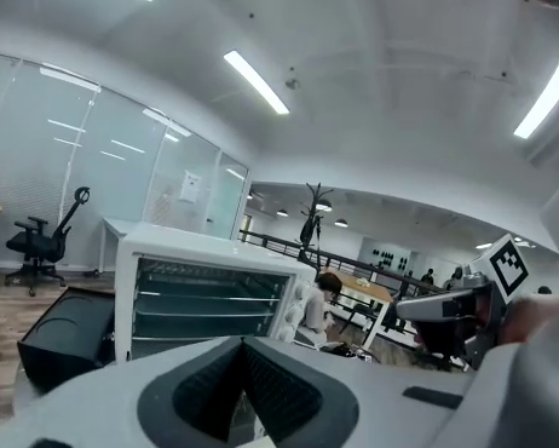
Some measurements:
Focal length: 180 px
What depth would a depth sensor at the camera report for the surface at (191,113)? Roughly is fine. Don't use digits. two hundred fifty-nine centimetres
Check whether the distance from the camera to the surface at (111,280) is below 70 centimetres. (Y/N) N
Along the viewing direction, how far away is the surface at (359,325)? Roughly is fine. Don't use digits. two hundred sixty centimetres
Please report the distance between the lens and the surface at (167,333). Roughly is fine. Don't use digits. thirty-one centimetres
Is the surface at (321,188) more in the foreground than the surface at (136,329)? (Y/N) N
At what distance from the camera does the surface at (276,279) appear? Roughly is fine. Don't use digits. forty-three centimetres
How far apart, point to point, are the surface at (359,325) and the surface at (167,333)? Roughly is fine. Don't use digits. three hundred six centimetres
